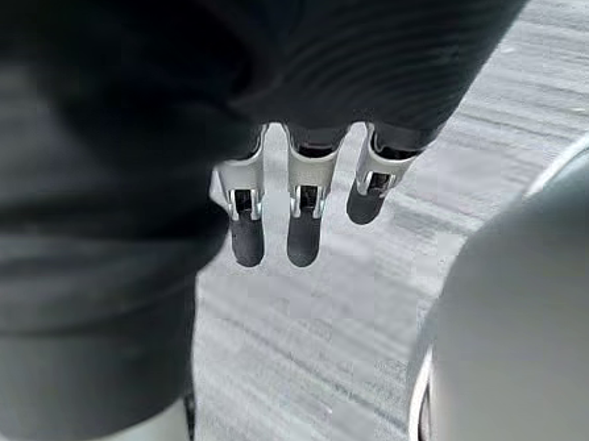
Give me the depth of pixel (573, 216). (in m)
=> 0.143m.
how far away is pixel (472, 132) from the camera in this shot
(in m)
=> 0.560m.
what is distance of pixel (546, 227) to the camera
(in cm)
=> 14.6cm.
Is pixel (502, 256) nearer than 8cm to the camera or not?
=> No.
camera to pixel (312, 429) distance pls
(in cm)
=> 53.0cm.
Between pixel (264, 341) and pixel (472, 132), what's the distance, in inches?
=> 16.5in.
